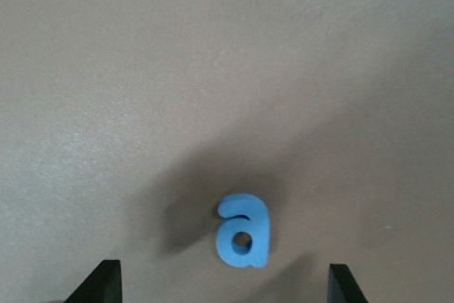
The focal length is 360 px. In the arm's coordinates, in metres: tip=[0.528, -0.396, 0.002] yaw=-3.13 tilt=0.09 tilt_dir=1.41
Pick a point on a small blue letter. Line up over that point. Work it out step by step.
Small blue letter: pixel (244, 231)
Going straight down, the gripper lands at: (226, 270)
Gap right in the picture ≈ 0.009 m
Gap up in the picture ≈ 0.021 m
Picture right, in the arm's axes = (cos(yaw), sin(yaw)) = (cos(-3.13), sin(-3.13)) = (-1.000, -0.012)
Picture up, in the arm's axes = (-sin(yaw), cos(yaw)) = (0.012, -1.000)
Move = gap right × picture right + gap up × picture up = 0.009 × (-1.000, -0.012) + 0.021 × (0.012, -1.000) = (-0.009, -0.021) m
Target = tip + move = (0.528, -0.396) + (-0.009, -0.021) = (0.519, -0.417) m
Distance to move = √((-0.009)² + (-0.021)²) = 0.023 m
Lined up already (within 0.02 m)? 0.023 ≥ 0.02, so no
